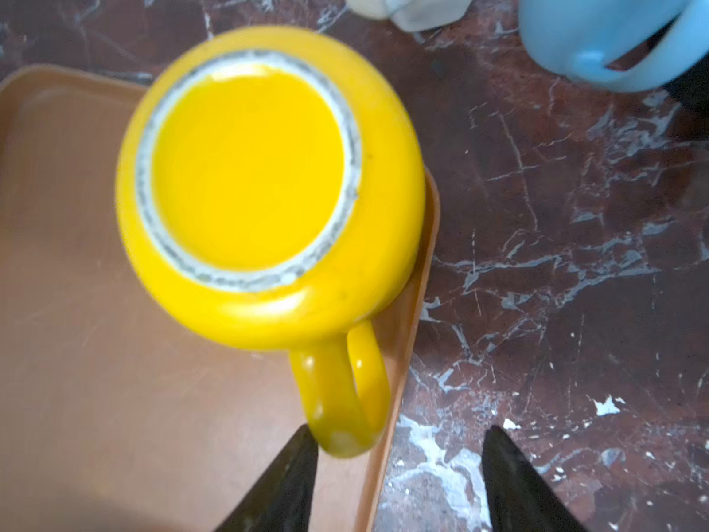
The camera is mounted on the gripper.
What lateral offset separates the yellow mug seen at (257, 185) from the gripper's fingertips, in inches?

1 inch to the left.

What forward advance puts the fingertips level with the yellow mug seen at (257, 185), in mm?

6 millimetres.

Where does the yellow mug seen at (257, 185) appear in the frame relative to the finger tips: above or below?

The yellow mug seen at (257, 185) appears above the finger tips in the frame.

